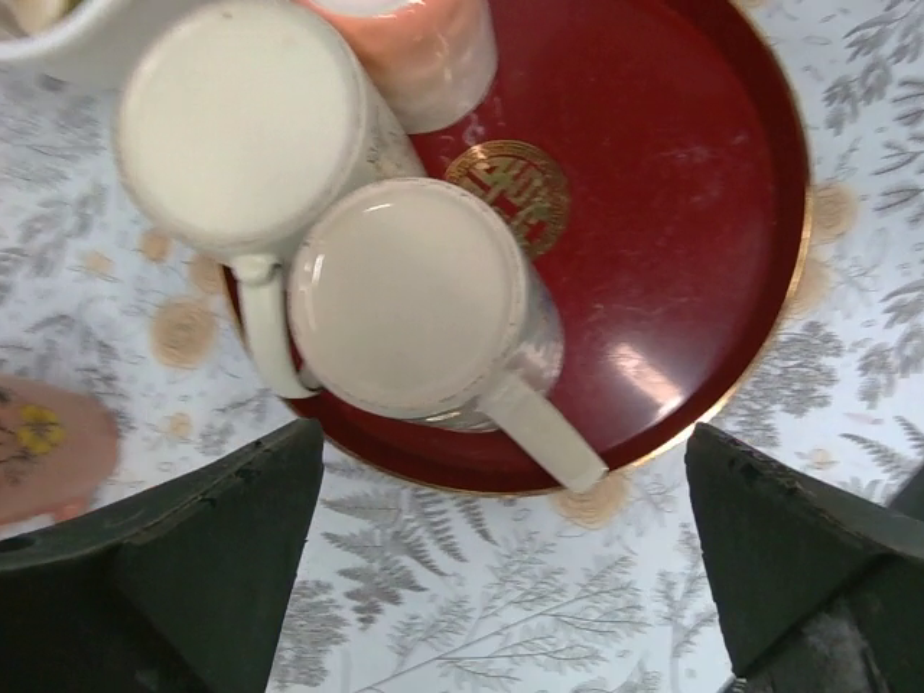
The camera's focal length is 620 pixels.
How far in front of the tool tip does the tray near (630,147) sit along the gripper's pointing direction, ignoring sideways offset?
=> 21.3 centimetres.
How far does the camera sit from the pink mug near (6,454)?
=> 25.5 centimetres.
Which way to the pink mug near (6,454) from the tool tip, left or right?
=> Left.
